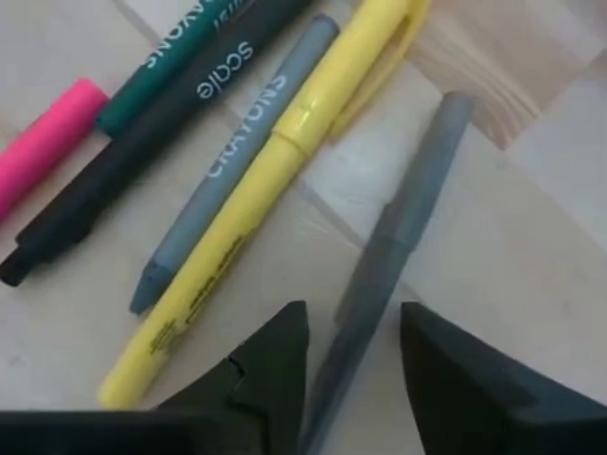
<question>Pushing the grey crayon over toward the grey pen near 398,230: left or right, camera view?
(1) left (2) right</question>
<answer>2</answer>
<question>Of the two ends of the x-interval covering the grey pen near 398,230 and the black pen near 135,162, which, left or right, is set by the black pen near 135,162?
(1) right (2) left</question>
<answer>2</answer>
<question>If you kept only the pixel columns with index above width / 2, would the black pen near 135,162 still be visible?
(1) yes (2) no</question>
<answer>2</answer>
